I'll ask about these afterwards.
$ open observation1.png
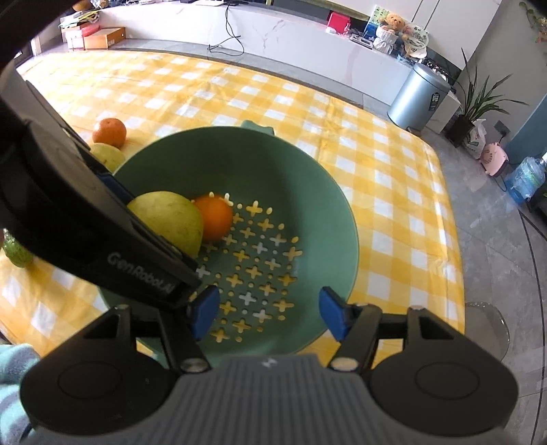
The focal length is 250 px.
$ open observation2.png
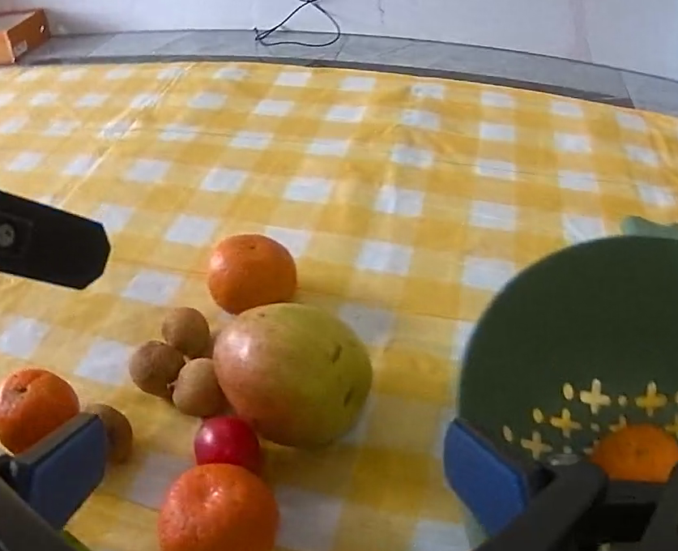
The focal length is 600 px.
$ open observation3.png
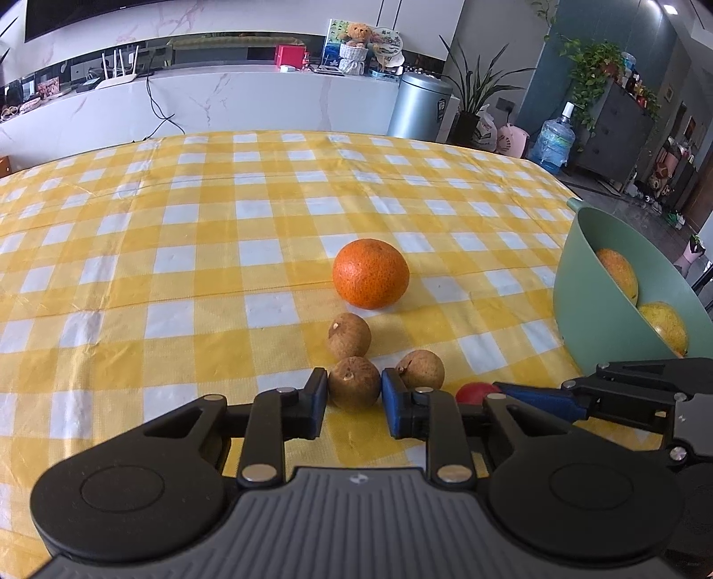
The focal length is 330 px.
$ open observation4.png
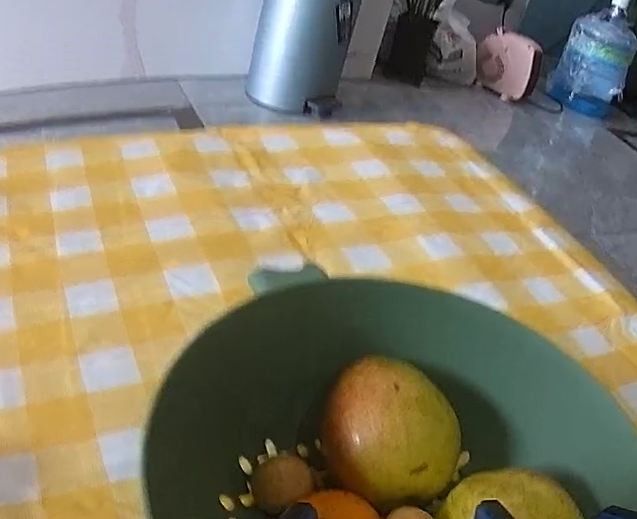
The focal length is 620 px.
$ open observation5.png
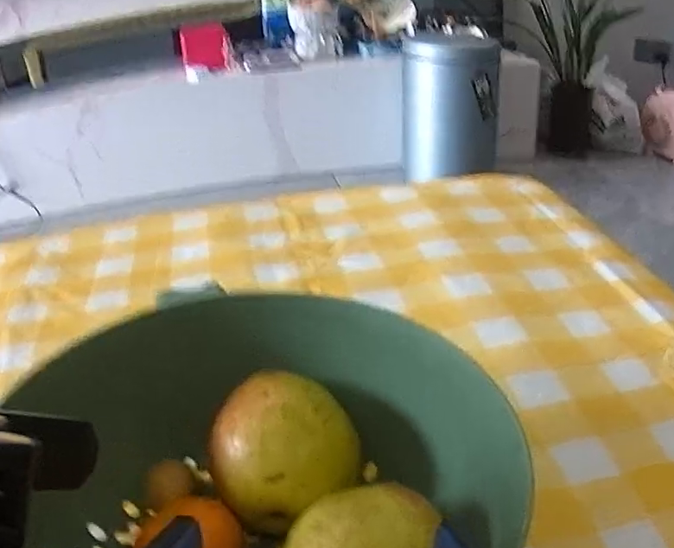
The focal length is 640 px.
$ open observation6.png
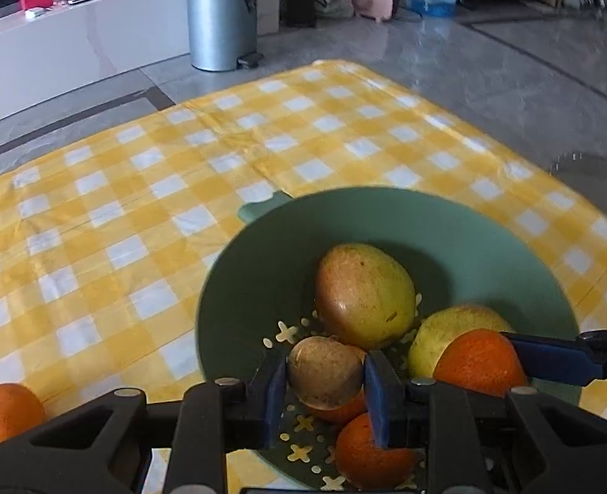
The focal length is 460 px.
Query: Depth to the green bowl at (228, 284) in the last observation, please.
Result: Approximately 0.245 meters
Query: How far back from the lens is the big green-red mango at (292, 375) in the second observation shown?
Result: Approximately 0.236 meters
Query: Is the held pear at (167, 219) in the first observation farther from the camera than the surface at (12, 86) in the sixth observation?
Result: No
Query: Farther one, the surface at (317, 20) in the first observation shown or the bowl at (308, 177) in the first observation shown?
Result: The surface at (317, 20) in the first observation shown
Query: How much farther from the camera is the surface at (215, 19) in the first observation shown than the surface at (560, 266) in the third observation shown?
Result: 0.996 meters
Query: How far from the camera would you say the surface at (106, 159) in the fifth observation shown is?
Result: Approximately 1.673 meters
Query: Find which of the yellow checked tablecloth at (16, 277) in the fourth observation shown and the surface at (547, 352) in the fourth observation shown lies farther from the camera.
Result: The yellow checked tablecloth at (16, 277) in the fourth observation shown
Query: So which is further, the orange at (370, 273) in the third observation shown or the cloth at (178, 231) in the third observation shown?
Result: The cloth
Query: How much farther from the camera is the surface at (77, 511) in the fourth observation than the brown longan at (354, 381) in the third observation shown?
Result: 0.097 meters
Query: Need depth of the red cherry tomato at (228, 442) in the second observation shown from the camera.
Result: Approximately 0.247 meters
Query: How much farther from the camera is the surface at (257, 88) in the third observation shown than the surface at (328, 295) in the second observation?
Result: 0.918 meters
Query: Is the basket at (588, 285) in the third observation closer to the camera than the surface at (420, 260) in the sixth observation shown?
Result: Yes
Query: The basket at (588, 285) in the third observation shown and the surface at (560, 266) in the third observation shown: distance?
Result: Approximately 0.051 meters
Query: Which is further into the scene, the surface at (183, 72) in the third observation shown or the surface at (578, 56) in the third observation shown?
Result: The surface at (578, 56) in the third observation shown
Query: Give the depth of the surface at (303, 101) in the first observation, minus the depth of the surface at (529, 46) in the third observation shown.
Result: -1.181 meters
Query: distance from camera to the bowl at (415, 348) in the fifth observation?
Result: Approximately 0.262 meters
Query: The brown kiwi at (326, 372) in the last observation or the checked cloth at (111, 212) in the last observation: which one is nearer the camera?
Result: The brown kiwi
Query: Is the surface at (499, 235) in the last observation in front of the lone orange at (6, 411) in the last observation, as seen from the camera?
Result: No
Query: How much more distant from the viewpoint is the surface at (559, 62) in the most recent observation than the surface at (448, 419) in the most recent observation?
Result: Approximately 1.826 meters
